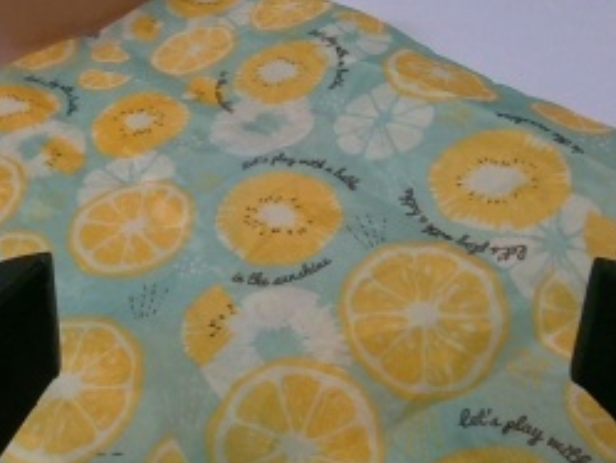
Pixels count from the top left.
Estimate depth: the spot at column 335, row 281. Give it in centimeters. Leave out the unit. Answer: 18.6
How long would a straight line from the spot at column 300, row 394 to the spot at column 317, row 377 be, in centimeters? Leave out the unit. Answer: 0.8
How far away does the spot at column 317, row 377 sit from the point where this was shot, in centimeters? Leave out the unit. Answer: 16.6
How much further from the camera does the spot at column 206, row 21 appear to be than the spot at column 496, row 196, in centimeters? Leave out the unit. Answer: 11.3
